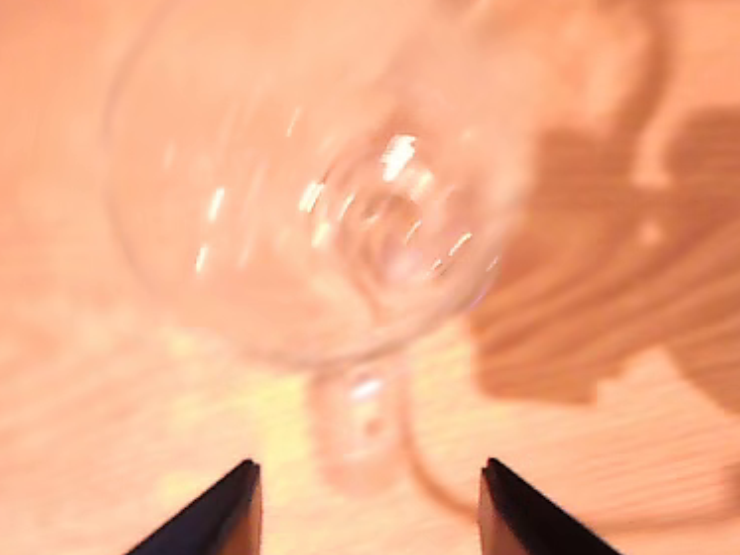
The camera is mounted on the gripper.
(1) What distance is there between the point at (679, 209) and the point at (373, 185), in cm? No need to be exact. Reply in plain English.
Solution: Going straight from the point at (679, 209) to the point at (373, 185) covers 8 cm.
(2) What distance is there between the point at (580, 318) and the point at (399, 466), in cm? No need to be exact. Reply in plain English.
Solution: Going straight from the point at (580, 318) to the point at (399, 466) covers 6 cm.
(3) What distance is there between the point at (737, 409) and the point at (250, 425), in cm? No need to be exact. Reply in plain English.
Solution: Going straight from the point at (737, 409) to the point at (250, 425) covers 12 cm.
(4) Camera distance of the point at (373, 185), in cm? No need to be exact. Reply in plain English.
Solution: The range from the camera to the point at (373, 185) is 24 cm.
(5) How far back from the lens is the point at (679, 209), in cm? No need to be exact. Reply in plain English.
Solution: The distance between the lens and the point at (679, 209) is 23 cm.
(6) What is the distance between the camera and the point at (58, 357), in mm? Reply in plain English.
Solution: The point at (58, 357) is at a depth of 254 mm.
